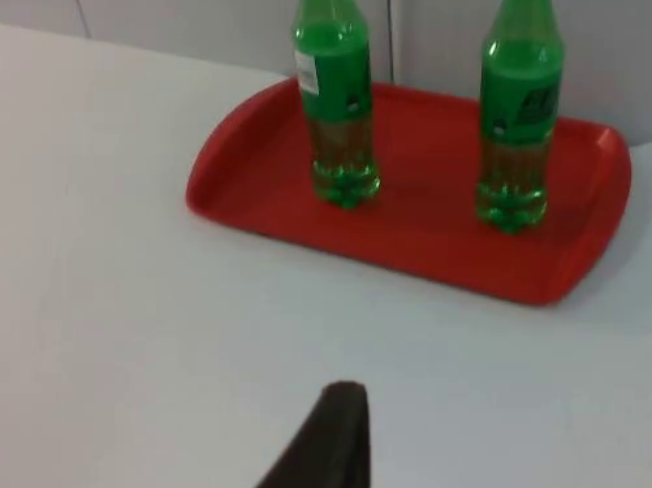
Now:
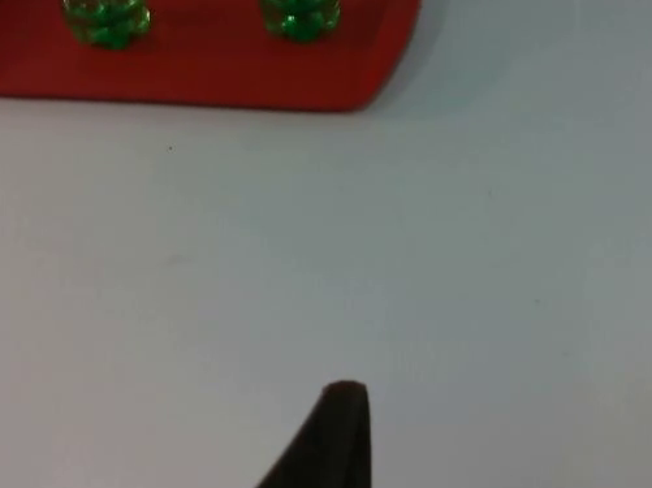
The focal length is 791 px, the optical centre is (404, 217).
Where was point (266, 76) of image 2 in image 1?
[466, 257]
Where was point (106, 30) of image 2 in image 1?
[340, 192]
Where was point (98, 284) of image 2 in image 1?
[286, 418]
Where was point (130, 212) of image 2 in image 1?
[326, 358]
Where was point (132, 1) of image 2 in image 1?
[367, 171]
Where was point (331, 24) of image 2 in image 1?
[534, 221]
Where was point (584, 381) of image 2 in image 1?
out of view
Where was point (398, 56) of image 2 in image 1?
[592, 265]
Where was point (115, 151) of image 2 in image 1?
[325, 299]
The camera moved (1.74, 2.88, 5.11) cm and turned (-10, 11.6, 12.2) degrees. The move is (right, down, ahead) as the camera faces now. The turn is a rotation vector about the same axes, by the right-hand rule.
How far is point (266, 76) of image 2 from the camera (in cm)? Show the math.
Same point in image 1: (466, 257)
Lens distortion: small
Without the rotation = (466, 257) rotated by (10, -11.6, -12.2) degrees = (298, 122)
Parallax in y = 122 - 76 = 46 px
Pixels from centre = 122 - 217 = -95 px
Depth = (focal length * move down - pixels from centre * move ahead) / parallax = (791 * 2.88 - (-95) * 5.11) / 46 = (2278.08 - (-485.45)) / 46 = 2763.53 / 46 = 60.1 cm
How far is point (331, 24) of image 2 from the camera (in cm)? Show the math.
Same point in image 1: (534, 221)
Lens distortion: small
Without the rotation = (534, 221) rotated by (10, -11.6, -12.2) degrees = (357, 72)
Parallax in y = 72 - 24 = 48 px
Pixels from centre = 72 - 217 = -145 px
Depth = (focal length * move down - pixels from centre * move ahead) / parallax = (791 * 2.88 - (-145) * 5.11) / 48 = (2278.08 - (-740.95)) / 48 = 3019.03 / 48 = 62.9 cm
